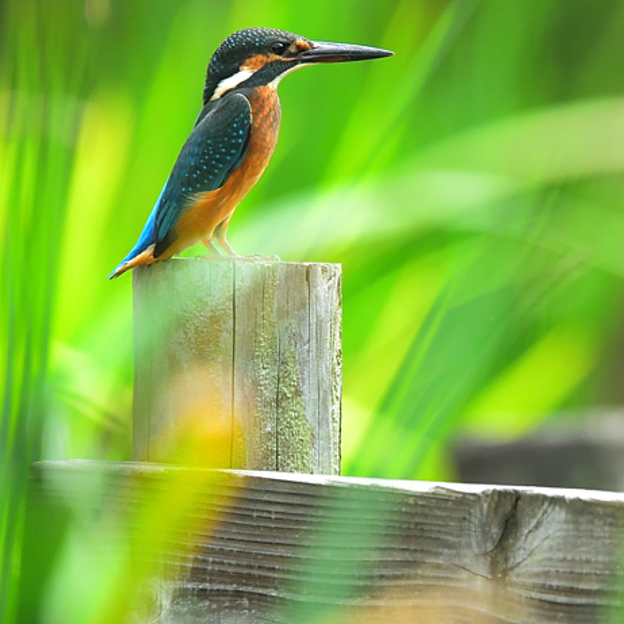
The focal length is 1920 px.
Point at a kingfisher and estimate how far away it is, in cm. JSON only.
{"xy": [230, 141], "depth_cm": 77.0}
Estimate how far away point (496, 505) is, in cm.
65.7
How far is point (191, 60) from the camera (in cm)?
94.9
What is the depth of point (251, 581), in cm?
68.4
